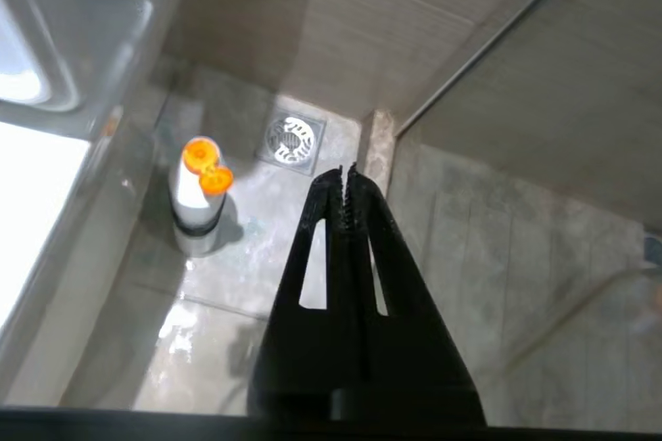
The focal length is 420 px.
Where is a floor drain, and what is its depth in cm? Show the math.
Position in the image: (291, 140)
Edges: (265, 132), (319, 148)
Span in pixels = sqrt((319 - 265)**2 + (148 - 132)**2) = 56 px
True span ~ 9.4 cm
Distance from the camera = focal length * true span / span in pixels = 420 * 9.4 / 56 = 70.5 cm
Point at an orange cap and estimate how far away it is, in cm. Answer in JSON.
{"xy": [216, 181], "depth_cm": 38.0}
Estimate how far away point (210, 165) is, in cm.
38.6
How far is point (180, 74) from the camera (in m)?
0.68
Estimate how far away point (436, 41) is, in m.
0.52
